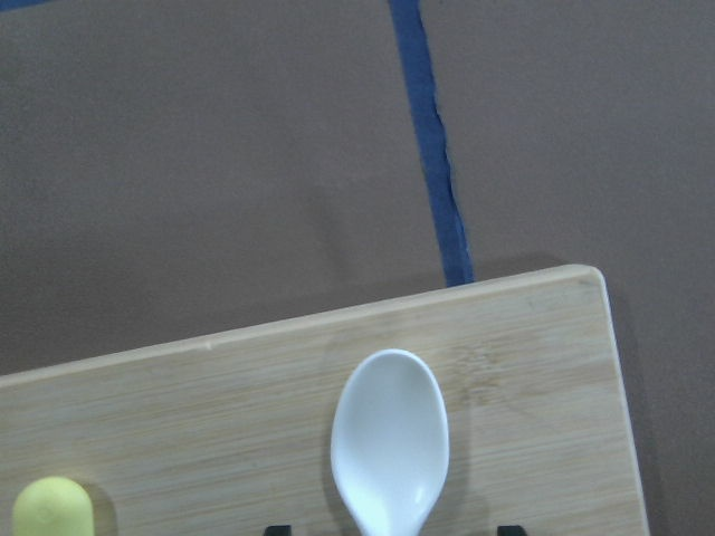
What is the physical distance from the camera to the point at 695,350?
0.560ft

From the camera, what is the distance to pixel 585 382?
0.503 ft

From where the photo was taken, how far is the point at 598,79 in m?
0.169

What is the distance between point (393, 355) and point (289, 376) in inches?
1.25

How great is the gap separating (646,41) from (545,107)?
0.040 meters

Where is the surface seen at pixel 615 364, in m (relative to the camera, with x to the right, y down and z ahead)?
(0.076, 0.028, 0.153)

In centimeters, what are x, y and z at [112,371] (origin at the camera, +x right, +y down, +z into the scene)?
(-7.3, 3.0, 15.4)

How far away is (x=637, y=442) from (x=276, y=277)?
131 millimetres

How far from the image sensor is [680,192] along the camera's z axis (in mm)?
170

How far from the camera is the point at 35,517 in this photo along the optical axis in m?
0.146

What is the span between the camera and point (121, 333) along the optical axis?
16.9 centimetres

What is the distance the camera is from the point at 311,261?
16.9cm

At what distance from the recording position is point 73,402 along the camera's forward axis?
0.506 feet

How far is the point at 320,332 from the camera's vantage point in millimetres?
154

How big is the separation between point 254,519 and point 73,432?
6.0 cm

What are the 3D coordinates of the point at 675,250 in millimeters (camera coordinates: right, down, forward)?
(104, -7, 170)

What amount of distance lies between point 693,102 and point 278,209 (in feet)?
0.460

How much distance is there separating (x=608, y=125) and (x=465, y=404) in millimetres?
102
